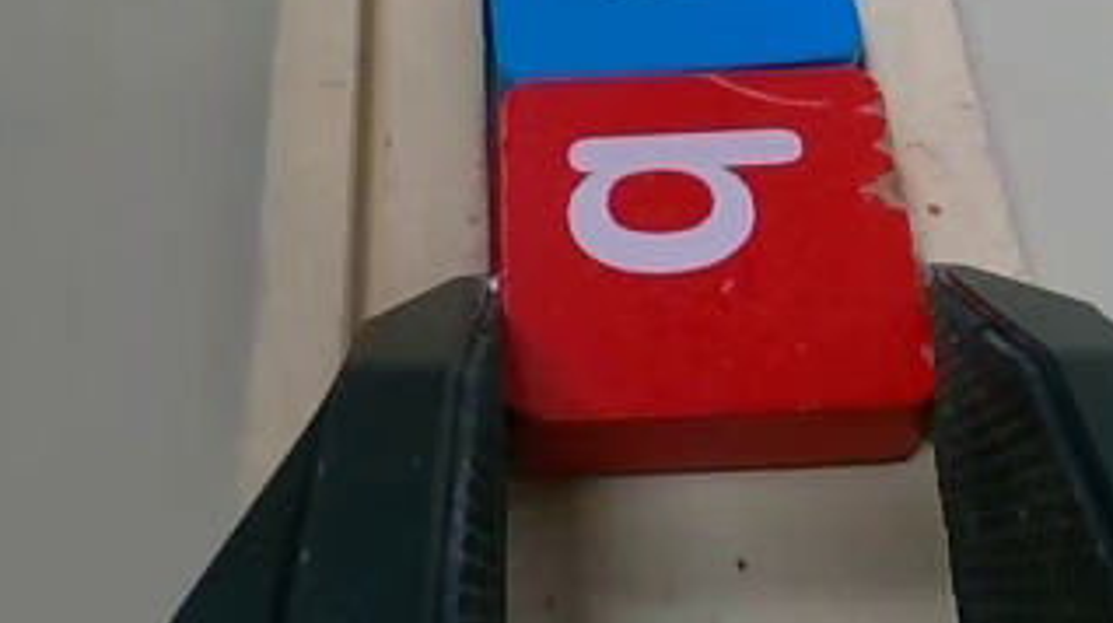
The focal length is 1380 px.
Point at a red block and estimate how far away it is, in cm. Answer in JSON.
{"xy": [705, 229], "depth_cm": 10.1}
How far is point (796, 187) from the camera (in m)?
0.103
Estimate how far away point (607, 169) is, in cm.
10.4
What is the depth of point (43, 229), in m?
0.119
